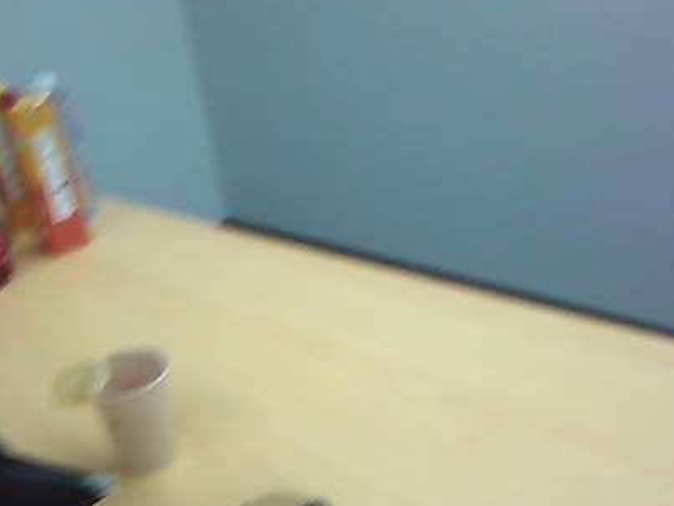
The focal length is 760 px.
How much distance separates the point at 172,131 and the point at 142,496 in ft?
6.814

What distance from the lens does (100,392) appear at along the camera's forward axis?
2.044 ft

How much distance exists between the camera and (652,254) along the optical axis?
1801 mm

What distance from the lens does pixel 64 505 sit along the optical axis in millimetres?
412

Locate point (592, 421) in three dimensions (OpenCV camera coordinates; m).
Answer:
(0.213, 0.141, 0.658)

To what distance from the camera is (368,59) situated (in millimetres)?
2088

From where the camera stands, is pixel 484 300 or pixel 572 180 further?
pixel 572 180

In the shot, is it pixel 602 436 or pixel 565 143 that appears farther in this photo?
pixel 565 143

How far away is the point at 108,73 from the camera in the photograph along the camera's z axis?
2.324 meters

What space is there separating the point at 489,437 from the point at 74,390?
34.9 centimetres

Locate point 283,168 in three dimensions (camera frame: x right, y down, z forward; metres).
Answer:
(-0.178, -0.277, 2.520)

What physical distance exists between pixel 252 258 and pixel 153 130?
1.601m

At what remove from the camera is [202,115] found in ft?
8.668

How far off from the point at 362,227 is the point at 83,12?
104.7 centimetres

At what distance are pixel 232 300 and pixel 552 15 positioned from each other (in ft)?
3.731

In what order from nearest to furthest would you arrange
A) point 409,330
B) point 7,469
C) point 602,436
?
point 7,469 → point 602,436 → point 409,330

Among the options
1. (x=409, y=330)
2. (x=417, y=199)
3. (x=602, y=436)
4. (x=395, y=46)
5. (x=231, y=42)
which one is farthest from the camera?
(x=231, y=42)

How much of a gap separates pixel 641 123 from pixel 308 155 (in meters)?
1.027

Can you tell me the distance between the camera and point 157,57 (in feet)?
8.042

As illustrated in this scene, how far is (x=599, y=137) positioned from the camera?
176.4 centimetres

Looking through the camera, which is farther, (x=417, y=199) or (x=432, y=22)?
(x=417, y=199)

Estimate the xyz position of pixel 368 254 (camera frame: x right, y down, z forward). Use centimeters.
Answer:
(9.9, 0.6, 240.2)

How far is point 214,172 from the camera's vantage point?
8.995 feet
